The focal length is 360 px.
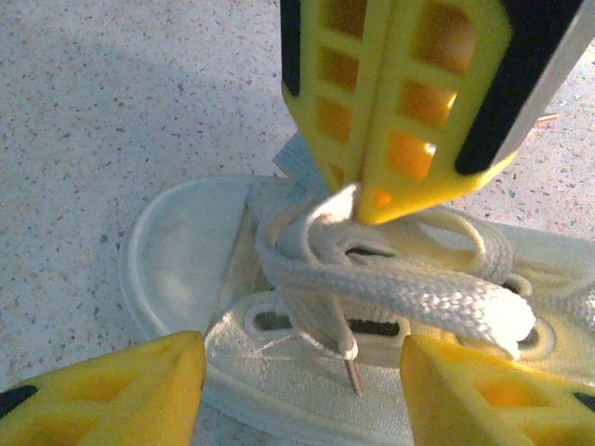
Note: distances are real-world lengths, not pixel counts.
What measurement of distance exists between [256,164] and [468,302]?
15.6 centimetres

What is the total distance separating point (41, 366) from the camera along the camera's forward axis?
0.528ft

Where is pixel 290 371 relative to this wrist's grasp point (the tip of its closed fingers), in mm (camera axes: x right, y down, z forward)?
(-3, 13, 22)

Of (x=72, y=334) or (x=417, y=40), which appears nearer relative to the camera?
(x=417, y=40)

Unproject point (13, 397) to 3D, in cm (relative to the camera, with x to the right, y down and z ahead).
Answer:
(-4.9, 3.0, 6.2)

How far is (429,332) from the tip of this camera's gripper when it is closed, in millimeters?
35

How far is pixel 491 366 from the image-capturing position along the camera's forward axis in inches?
2.87

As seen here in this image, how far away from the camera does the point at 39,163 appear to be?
20.8 cm

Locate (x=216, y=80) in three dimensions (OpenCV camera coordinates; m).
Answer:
(-0.053, -0.093, 0.235)

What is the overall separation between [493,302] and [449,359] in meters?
0.016

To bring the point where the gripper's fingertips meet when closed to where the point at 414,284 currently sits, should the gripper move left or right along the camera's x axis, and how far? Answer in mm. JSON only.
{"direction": "right", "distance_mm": 22}

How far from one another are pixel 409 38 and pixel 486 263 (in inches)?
2.58

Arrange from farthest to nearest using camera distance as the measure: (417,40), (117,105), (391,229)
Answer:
1. (117,105)
2. (391,229)
3. (417,40)

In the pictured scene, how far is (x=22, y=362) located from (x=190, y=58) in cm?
20.0

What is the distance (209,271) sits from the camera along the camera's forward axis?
0.412 ft

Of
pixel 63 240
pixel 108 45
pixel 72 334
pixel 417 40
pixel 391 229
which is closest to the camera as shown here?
pixel 417 40

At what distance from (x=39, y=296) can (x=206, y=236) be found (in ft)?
0.350

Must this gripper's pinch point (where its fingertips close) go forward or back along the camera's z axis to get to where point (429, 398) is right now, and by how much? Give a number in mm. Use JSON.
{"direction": "back", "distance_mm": 18}

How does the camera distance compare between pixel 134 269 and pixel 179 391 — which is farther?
pixel 134 269

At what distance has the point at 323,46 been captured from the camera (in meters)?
0.074

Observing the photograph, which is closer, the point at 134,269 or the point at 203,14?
the point at 134,269

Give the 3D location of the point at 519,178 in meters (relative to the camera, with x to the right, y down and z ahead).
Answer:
(0.124, -0.024, 0.201)

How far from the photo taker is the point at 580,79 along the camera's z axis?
232 millimetres

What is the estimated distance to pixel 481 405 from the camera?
61 mm

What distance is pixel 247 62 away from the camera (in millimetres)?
242

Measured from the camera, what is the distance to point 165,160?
8.21 inches

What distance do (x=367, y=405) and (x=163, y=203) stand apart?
0.102 meters
